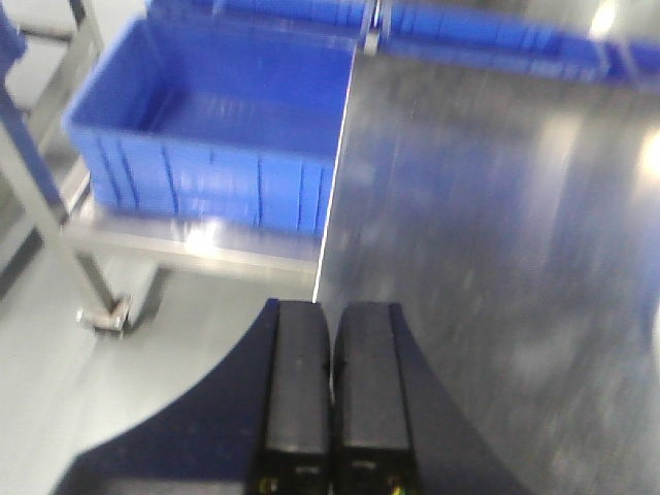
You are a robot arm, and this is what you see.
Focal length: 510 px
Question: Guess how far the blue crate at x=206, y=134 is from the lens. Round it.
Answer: 96cm

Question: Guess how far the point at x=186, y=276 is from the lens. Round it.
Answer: 124cm

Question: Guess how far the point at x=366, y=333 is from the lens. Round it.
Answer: 10cm

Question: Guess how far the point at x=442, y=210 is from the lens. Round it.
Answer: 35cm

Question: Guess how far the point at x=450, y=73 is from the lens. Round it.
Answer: 46cm

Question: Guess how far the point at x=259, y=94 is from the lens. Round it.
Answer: 101cm

